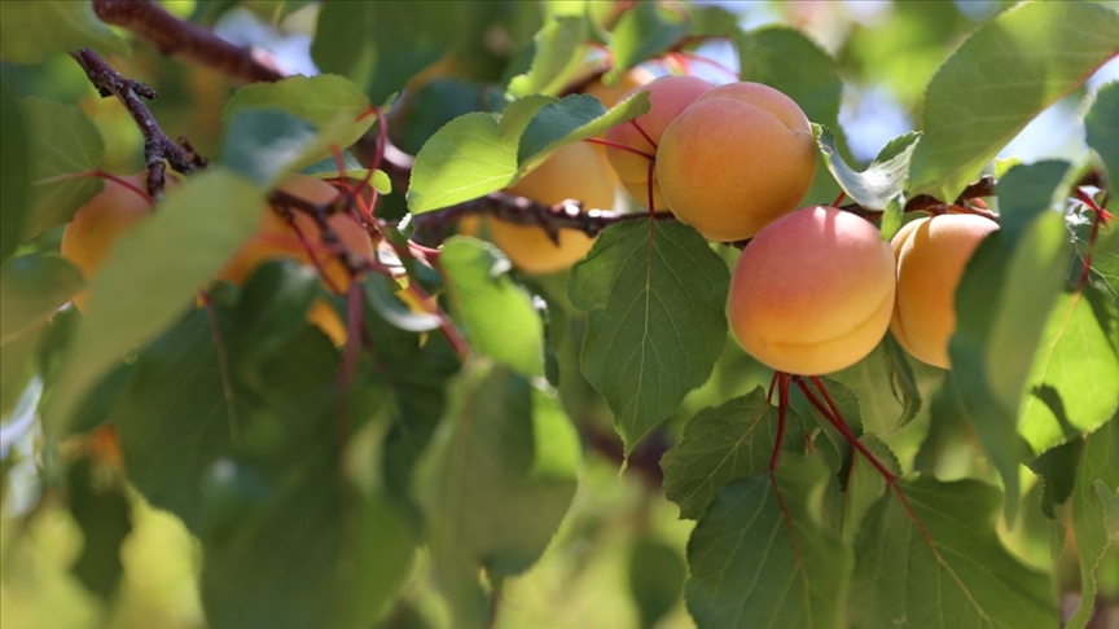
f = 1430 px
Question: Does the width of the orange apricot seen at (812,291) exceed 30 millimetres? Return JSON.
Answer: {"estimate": true}

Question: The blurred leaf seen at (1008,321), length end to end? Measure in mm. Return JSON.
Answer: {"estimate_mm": 79}

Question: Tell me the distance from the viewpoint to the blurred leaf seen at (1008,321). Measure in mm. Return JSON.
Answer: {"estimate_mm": 314}

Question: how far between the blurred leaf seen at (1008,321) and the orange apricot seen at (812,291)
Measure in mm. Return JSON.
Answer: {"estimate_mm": 74}

